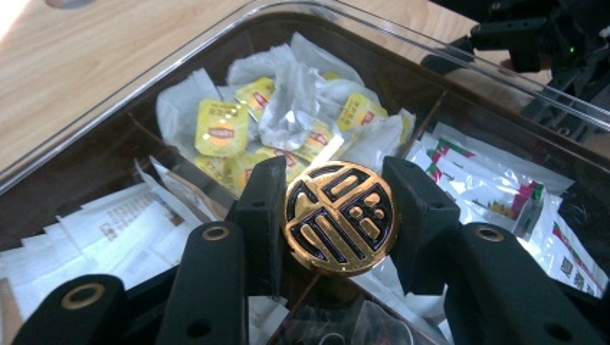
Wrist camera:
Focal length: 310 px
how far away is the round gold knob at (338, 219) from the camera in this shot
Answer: Close to 0.092m.
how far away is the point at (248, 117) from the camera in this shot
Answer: Close to 0.180m.
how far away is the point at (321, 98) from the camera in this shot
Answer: Close to 0.206m.
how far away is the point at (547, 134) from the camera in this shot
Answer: Close to 0.160m.
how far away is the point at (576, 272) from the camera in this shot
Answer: Close to 0.132m.
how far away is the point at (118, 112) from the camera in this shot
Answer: Close to 0.154m.
